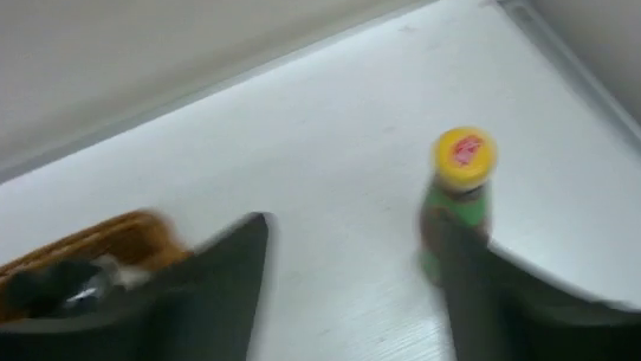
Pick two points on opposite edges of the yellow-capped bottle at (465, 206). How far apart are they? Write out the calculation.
Actual size ≈ 4.1 cm
Opposite edges: (423, 202), (489, 209)
Size in pixels = sqrt((489 - 423)^2 + (209 - 202)^2) = 66 px
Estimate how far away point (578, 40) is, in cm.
52.4
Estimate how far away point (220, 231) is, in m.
0.449
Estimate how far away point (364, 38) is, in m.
0.550
